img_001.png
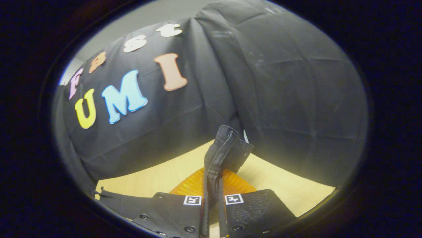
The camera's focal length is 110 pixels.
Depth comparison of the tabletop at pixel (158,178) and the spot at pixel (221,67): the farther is the spot at pixel (221,67).
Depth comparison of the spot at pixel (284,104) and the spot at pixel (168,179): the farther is the spot at pixel (284,104).
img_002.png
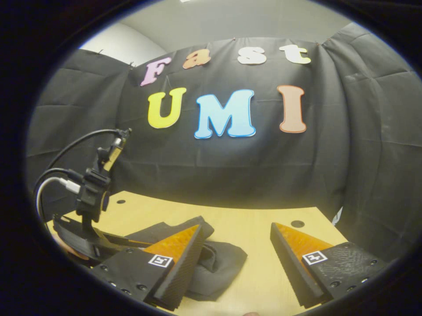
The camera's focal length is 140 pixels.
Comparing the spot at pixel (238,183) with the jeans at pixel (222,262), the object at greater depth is the spot at pixel (238,183).
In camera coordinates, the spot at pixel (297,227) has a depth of 38.1 cm.
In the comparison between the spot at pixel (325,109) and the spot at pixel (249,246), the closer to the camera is the spot at pixel (249,246).
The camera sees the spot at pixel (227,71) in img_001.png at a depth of 67.0 cm.
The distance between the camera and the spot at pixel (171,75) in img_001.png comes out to 57.2 cm.
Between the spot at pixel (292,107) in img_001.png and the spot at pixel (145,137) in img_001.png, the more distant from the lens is the spot at pixel (145,137) in img_001.png.
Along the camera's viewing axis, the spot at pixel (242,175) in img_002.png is 67.9 cm out.
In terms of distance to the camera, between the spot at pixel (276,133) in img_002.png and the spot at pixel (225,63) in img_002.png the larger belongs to the spot at pixel (225,63) in img_002.png.
